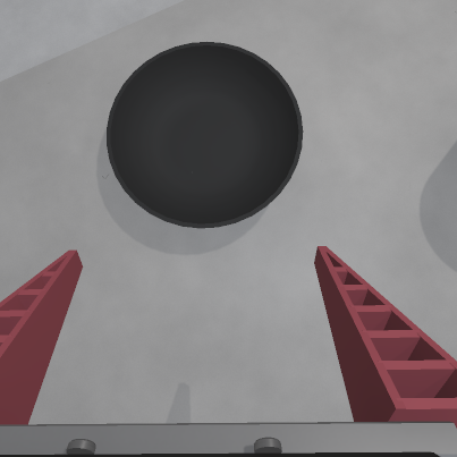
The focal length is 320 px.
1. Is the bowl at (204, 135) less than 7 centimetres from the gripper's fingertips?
No
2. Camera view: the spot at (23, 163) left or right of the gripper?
Left
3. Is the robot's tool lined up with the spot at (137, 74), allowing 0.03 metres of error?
No
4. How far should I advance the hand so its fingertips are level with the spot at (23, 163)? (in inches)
5.6 inches
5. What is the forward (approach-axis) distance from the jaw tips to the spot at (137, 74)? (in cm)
16.2 centimetres
